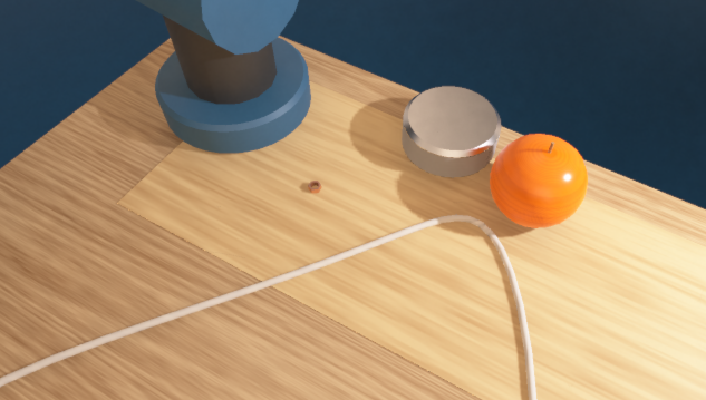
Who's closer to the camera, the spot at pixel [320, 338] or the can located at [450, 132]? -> The spot at pixel [320, 338]
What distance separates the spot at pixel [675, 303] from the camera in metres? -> Around 0.395 m
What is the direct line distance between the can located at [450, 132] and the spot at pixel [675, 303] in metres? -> Around 0.220 m
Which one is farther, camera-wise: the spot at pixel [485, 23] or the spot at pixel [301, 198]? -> The spot at pixel [485, 23]
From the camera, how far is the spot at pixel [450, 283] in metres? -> Around 0.412 m
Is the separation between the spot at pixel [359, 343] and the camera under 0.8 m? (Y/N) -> Y
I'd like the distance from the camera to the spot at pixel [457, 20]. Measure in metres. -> Around 1.775 m
